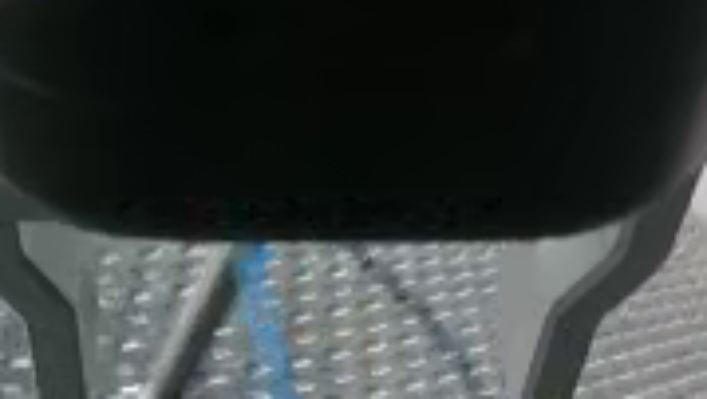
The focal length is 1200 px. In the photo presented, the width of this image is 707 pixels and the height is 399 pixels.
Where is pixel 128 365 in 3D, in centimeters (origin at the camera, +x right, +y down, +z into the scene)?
(-6.5, 4.8, 34.0)

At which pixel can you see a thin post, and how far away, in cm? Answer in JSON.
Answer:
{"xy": [191, 333], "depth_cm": 30.9}

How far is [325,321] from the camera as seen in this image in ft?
1.36

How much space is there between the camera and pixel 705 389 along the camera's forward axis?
51.8 centimetres

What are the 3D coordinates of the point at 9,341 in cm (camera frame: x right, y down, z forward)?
(-9.5, 3.9, 32.4)

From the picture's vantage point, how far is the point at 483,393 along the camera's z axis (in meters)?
0.43

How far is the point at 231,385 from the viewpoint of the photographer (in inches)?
14.00

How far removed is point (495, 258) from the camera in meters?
0.53

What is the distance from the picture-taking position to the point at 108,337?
34.5 centimetres

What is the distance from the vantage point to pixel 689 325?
22.47 inches

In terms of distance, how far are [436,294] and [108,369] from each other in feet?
0.57

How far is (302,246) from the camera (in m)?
0.46
